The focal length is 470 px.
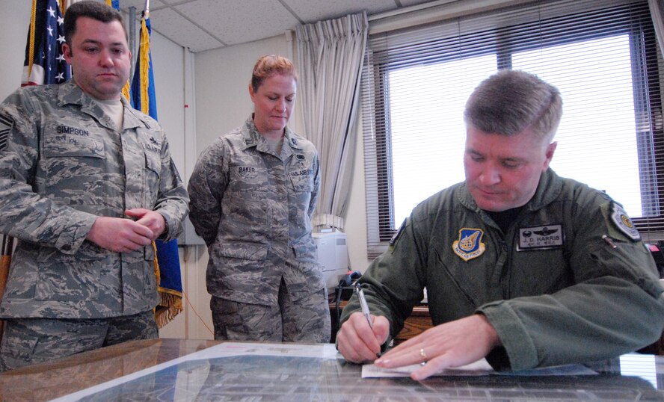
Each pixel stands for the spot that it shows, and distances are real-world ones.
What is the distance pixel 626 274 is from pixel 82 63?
1.53 m

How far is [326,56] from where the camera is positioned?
3340mm

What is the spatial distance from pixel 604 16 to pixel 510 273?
8.23 ft

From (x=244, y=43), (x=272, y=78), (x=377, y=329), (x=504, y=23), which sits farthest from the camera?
(x=244, y=43)

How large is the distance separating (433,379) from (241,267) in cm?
109

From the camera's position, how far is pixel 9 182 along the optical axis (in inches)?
49.5

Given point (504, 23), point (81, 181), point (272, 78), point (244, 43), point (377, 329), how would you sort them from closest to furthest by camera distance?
point (377, 329)
point (81, 181)
point (272, 78)
point (504, 23)
point (244, 43)

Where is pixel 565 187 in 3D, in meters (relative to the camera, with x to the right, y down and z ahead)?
(0.52, -0.03, 1.05)

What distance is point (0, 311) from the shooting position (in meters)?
1.23

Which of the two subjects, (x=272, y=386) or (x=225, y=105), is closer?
(x=272, y=386)

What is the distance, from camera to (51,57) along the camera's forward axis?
1967 mm

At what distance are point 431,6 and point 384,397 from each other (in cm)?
298

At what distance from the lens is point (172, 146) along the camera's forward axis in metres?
3.49

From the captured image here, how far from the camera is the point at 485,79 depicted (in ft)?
3.18

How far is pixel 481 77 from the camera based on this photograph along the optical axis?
10.1 feet

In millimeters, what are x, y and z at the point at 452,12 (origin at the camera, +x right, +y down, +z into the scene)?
(785, -1236, 3076)

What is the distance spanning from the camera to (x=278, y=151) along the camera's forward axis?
6.17ft

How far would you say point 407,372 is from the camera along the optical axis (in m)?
0.77

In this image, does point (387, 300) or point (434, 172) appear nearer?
point (387, 300)

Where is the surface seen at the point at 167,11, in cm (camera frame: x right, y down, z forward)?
(-109, -125, 310)

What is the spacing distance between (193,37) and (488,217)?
3.08 m

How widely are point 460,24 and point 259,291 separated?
2.35m
